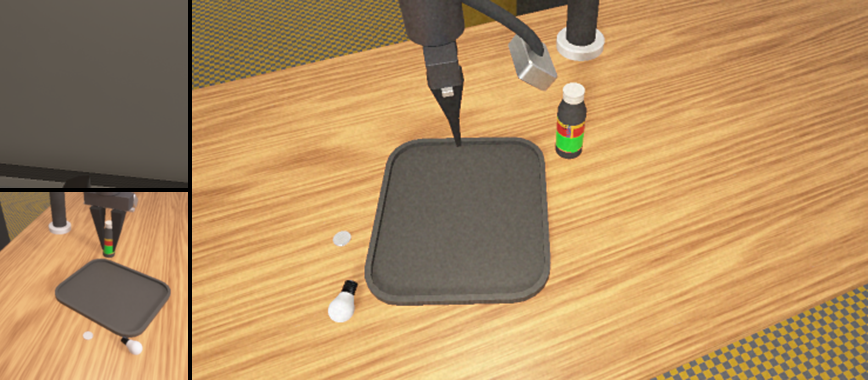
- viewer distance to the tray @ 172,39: 9.7 in
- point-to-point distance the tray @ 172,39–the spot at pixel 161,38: 0.2 in
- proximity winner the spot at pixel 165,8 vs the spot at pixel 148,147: the spot at pixel 165,8
